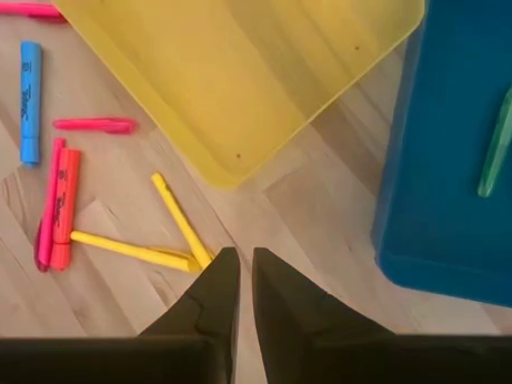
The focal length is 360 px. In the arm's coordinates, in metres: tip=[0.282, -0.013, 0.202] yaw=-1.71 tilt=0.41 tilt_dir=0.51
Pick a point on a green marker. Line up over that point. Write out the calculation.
Green marker: pixel (504, 133)
Spot straight below the gripper: (286, 213)
Gap right in the image ≈ 0.161 m
Gap up in the image ≈ 0.063 m
Image right, in the arm's axes = (cos(yaw), sin(yaw)) = (cos(-1.71), sin(-1.71)) = (-0.139, -0.990)
Image up, in the arm's axes = (-sin(yaw), cos(yaw)) = (0.990, -0.139)
Move = gap right * image right + gap up * image up = 0.161 * (-0.139, -0.990) + 0.063 * (0.990, -0.139) = (0.040, -0.168) m
New position = tip + move = (0.282, -0.013) + (0.040, -0.168) = (0.322, -0.181) m
Distance to move = sqrt(0.040^2 + (-0.168)^2) = 0.173 m
Lined up before moving (within 0.02 m)? 0.173 >= 0.02, so no
